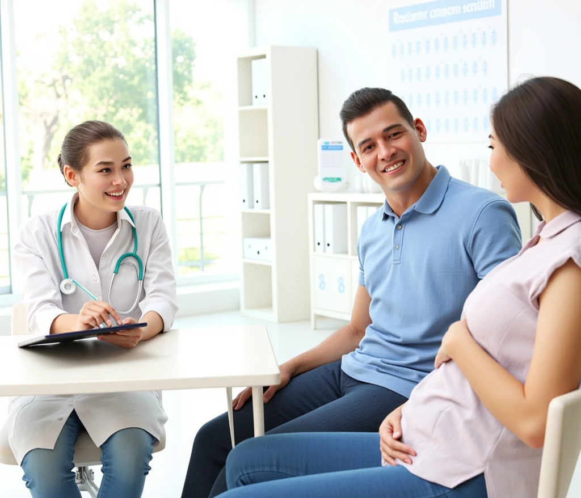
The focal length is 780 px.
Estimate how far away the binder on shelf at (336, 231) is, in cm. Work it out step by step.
Endpoints: (335, 203), (336, 254)
True size ≈ 31.5 cm
Apparent size = √((336 - 335)² + (254 - 203)²) = 51 px
Depth = focal length · true size / apparent size = 780 · 31.5 / 51 = 481.8 cm
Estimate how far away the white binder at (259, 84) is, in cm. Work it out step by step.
Endpoints: (260, 58), (261, 104)
True size ≈ 31.1 cm
Apparent size = √((261 - 260)² + (104 - 58)²) = 46 px
Depth = focal length · true size / apparent size = 780 · 31.1 / 46 = 527.3 cm
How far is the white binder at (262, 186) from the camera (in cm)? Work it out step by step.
Endpoints: (260, 162), (261, 209)
True size ≈ 32.0 cm
Apparent size = √((261 - 260)² + (209 - 162)²) = 47 px
Depth = focal length · true size / apparent size = 780 · 32.0 / 47 = 531.1 cm
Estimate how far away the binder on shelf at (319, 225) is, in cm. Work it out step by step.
Endpoints: (318, 203), (319, 252)
True size ≈ 30.8 cm
Apparent size = √((319 - 318)² + (252 - 203)²) = 49 px
Depth = focal length · true size / apparent size = 780 · 30.8 / 49 = 490.3 cm
